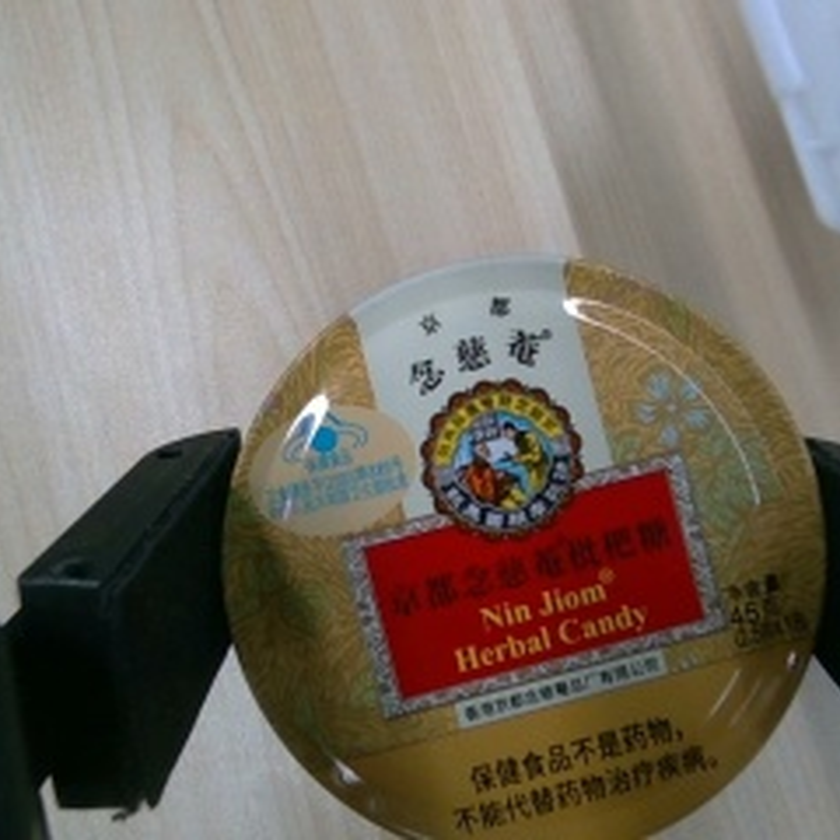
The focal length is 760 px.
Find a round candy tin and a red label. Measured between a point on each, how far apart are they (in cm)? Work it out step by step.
Round candy tin: at (526, 530), depth ≈ 7.6 cm
Red label: at (491, 603), depth ≈ 7.6 cm
Gap across the image ≈ 0.8 cm
Depth gap = 7.6 - 7.6 = 0.0 cm
Distance = √(gap across the image² + depth gap²) = √(0.8² + 0.0²) = 0.8 cm
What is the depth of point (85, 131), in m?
0.172
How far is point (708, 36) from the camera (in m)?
0.173
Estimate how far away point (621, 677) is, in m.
0.076
